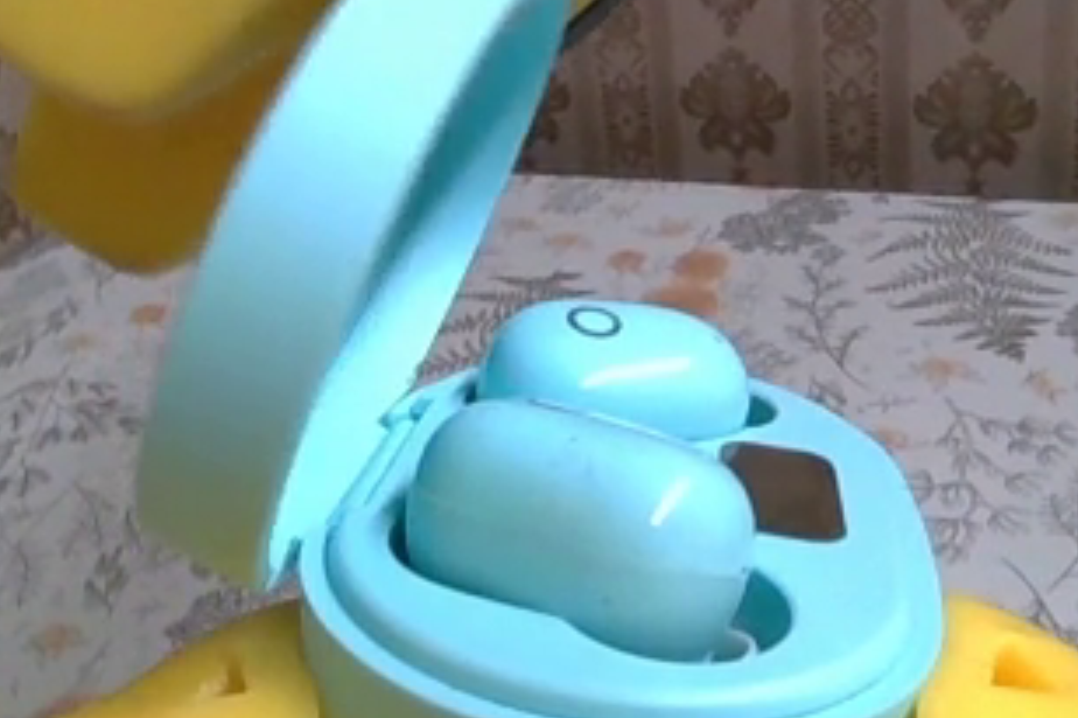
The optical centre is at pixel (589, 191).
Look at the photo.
- What would the coordinates of the seated earbud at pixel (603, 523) be in the camera's reference frame (x forward, y left, z up), in centimetres?
= 7.4, -0.1, -1.8
